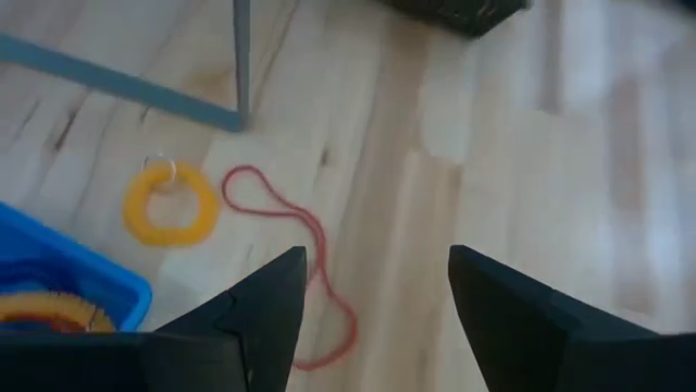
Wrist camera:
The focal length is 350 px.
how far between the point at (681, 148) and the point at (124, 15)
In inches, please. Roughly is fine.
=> Around 19 inches
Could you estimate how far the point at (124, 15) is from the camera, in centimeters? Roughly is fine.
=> Around 23 centimeters
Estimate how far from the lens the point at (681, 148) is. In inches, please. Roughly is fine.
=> Around 13 inches
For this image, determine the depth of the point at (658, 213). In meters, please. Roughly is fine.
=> Around 0.30 meters
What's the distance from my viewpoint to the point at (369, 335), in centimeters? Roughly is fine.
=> Around 21 centimeters
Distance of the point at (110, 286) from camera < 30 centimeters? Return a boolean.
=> True
